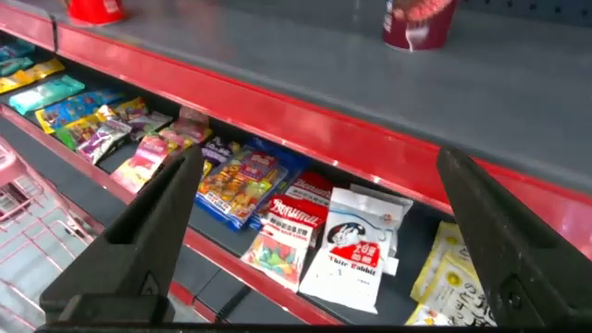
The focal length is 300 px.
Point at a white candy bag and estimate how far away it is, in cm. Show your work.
Location: (344, 274)
Edges: (337, 302), (369, 197)
Apparent span = sqrt((369 - 337)^2 + (302 - 197)^2) = 110 px
Physical span: about 20.4 cm
Distance from the camera = focal length * physical span / apparent span = 300 * 20.4 / 110 = 55.6 cm
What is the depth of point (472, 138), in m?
0.189
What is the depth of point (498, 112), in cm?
21.5
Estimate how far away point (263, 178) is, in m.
0.693
